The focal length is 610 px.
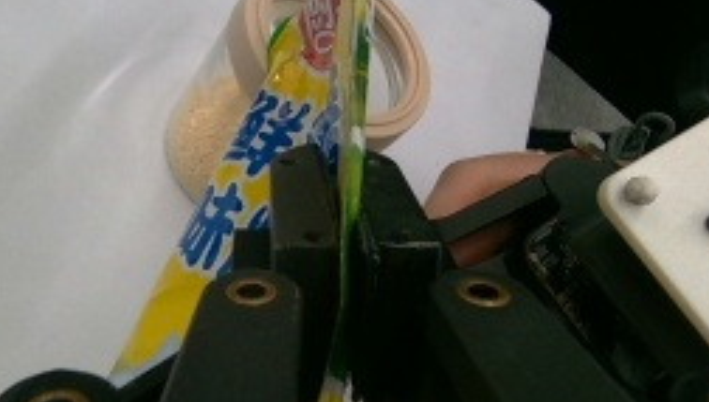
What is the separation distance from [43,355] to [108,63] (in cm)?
13.7

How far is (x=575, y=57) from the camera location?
1429 mm

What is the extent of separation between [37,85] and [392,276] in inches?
9.07

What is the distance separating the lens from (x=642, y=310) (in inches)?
5.58

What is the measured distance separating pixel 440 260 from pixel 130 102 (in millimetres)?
230

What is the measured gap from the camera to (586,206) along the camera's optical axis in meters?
0.169

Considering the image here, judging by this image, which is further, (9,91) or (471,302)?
(9,91)

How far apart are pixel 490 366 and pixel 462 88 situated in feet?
1.196

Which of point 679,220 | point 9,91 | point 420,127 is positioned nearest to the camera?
point 679,220

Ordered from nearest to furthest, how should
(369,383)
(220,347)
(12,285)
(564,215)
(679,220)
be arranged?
(220,347), (369,383), (679,220), (564,215), (12,285)

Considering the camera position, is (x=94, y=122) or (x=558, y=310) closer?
(x=558, y=310)

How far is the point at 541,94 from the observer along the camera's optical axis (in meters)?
1.636

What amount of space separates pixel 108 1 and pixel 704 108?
354 millimetres

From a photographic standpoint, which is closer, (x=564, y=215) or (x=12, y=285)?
(x=564, y=215)

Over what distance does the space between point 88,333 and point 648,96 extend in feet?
4.753

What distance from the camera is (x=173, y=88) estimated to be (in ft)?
0.950

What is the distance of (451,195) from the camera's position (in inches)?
8.20

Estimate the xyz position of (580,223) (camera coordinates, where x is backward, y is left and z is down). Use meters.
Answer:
(-0.150, -0.052, 0.005)

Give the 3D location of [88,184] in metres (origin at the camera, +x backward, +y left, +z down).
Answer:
(-0.248, 0.114, -0.007)

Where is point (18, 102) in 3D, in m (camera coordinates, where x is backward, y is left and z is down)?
(-0.244, 0.144, -0.042)

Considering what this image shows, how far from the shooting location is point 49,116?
0.249 metres

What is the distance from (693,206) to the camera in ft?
0.408

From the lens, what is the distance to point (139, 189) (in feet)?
0.855
